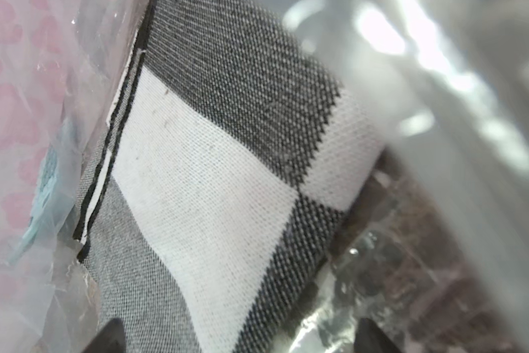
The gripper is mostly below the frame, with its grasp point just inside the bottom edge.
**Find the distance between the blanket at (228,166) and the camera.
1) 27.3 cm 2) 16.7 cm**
2) 16.7 cm

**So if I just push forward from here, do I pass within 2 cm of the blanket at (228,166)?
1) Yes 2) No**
1) Yes

